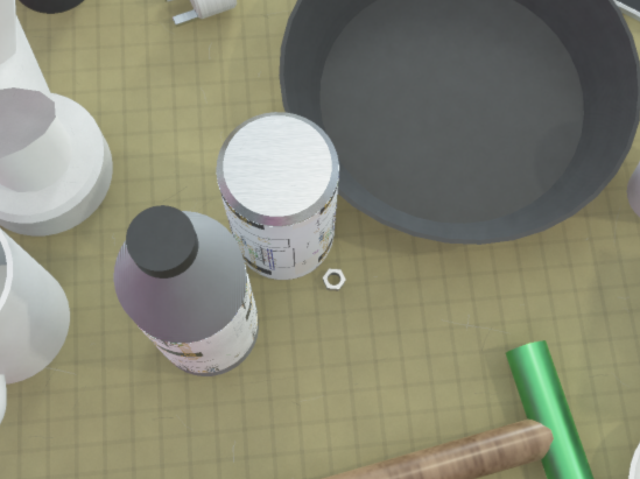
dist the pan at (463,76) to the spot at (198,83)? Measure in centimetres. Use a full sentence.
From the pan at (463,76) to the spot at (198,83) it is 18.6 cm.
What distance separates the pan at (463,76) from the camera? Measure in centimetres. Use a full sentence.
The distance from the camera to the pan at (463,76) comes out to 62.3 cm.
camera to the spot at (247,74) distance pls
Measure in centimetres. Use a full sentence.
From the lens, the spot at (247,74) is about 62.6 cm away.
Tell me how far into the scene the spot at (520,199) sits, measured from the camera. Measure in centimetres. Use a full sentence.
Relative to the camera, the spot at (520,199) sits at a depth of 59.6 cm.
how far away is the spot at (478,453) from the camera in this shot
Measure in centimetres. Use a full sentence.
From the lens, the spot at (478,453) is about 52.6 cm away.
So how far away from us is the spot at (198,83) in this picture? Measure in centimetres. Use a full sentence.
Along the camera's viewing axis, the spot at (198,83) is 62.3 cm out.
